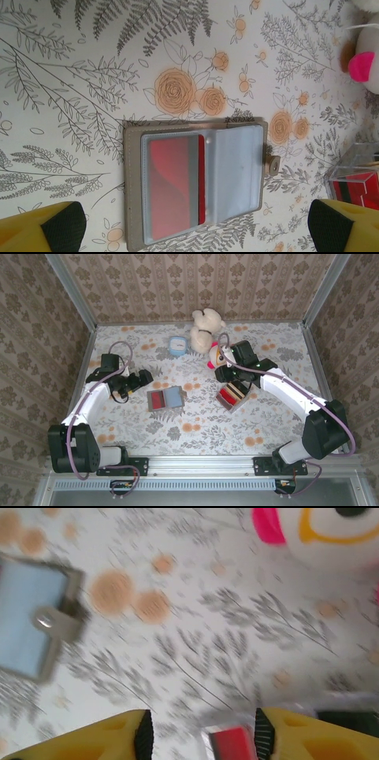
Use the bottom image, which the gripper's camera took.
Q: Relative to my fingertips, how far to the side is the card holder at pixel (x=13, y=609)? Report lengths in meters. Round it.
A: Looks like 0.17 meters left.
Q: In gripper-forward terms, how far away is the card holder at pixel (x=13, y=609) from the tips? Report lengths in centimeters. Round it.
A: Close to 19 centimeters.
